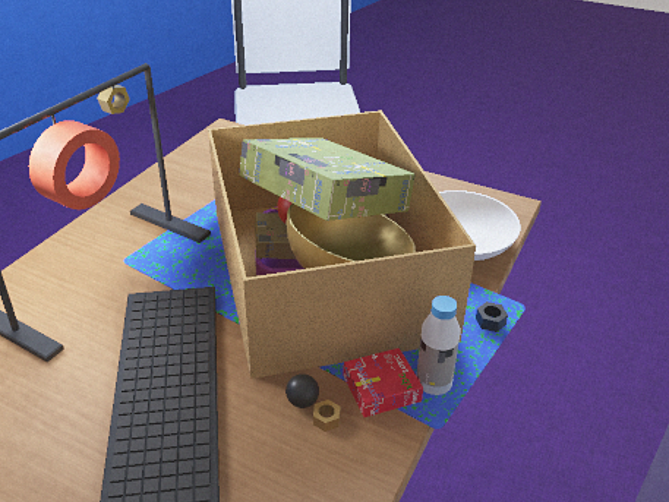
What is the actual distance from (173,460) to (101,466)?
8.9 centimetres

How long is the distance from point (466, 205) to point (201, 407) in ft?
1.981

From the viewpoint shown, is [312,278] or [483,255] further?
[483,255]

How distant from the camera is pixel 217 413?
0.885 meters

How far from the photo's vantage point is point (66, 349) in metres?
0.984

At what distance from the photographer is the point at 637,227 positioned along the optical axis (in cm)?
271.4

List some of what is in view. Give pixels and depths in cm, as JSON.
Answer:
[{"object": "box", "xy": [327, 177], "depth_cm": 93.3}, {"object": "keyboard", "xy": [163, 441], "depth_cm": 84.5}]

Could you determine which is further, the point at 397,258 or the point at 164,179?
the point at 164,179

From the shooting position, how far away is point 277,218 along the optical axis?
110.8cm

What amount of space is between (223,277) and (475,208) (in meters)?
0.457

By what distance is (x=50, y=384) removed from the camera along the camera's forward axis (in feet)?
3.061

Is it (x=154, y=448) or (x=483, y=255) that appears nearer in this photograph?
(x=154, y=448)

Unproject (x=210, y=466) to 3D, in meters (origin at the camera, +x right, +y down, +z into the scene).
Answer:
(-0.143, 0.247, 0.820)

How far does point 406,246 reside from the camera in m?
1.039

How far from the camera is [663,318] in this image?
2.311m

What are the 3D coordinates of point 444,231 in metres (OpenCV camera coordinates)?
(0.155, -0.028, 0.993)

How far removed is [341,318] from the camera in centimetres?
92.0

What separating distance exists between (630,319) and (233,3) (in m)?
1.704
